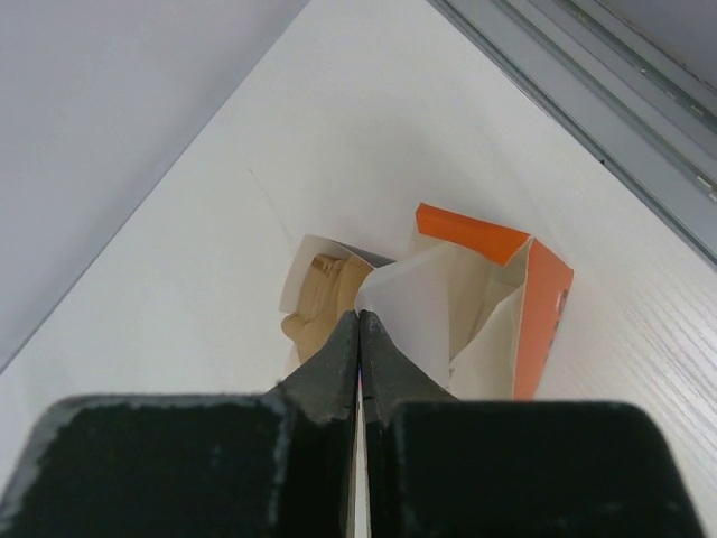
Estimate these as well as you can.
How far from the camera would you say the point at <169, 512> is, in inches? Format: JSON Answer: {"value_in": 1.2}
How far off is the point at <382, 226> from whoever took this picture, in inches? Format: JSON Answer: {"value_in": 14.2}
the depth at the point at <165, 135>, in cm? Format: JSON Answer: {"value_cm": 47.3}
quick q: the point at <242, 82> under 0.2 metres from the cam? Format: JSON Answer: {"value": false}
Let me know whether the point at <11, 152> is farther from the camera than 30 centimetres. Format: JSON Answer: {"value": true}
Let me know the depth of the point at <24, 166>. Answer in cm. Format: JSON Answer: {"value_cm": 42.2}
